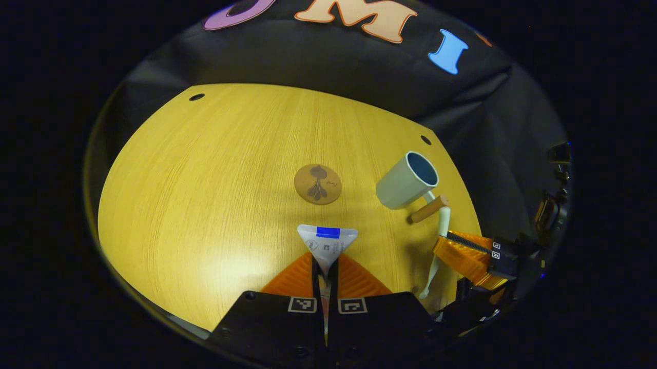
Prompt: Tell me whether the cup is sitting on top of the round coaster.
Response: no

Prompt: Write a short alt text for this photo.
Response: Two robot grippers with orange fingers work over a wooden table holding a pale cup and a round coaster.

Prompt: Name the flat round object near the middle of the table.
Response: a brown coaster

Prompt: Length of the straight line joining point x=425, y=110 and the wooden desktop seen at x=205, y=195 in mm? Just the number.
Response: 826

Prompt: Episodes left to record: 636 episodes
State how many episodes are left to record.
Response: 636 episodes

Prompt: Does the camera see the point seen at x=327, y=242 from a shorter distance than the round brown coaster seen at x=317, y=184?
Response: Yes.

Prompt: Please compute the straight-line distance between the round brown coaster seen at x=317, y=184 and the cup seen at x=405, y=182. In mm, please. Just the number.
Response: 148

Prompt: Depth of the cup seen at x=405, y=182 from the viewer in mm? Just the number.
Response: 232

